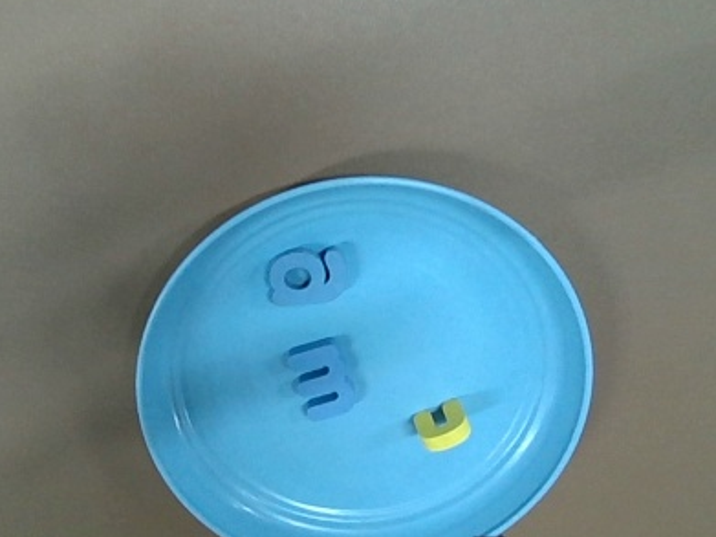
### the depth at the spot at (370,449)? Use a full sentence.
The distance from the camera to the spot at (370,449) is 0.342 metres.

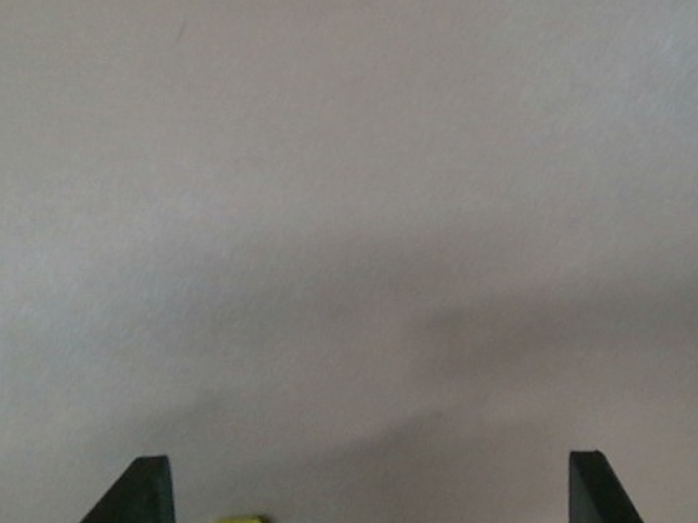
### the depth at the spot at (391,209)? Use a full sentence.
The distance from the camera to the spot at (391,209) is 0.233 metres.

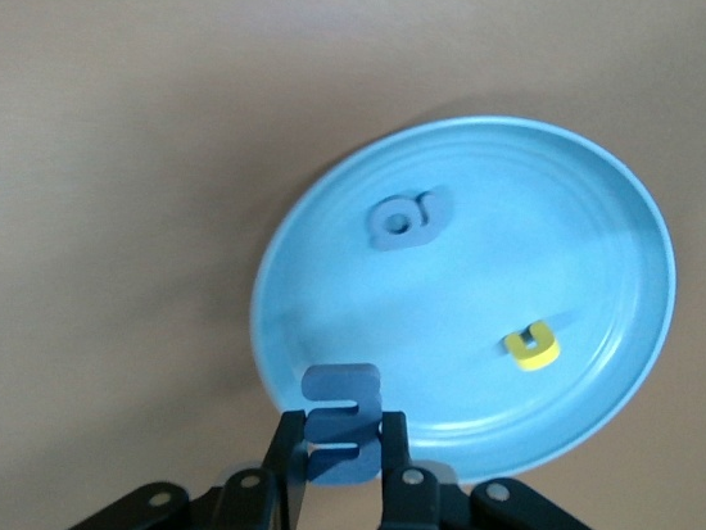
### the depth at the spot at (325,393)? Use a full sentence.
The distance from the camera to the spot at (325,393) is 0.150 metres.

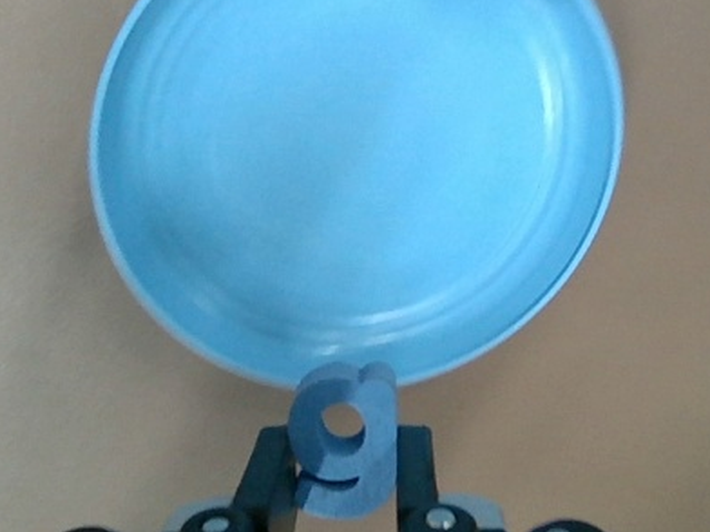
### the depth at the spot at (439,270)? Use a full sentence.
The distance from the camera to the spot at (439,270) is 0.306 metres.

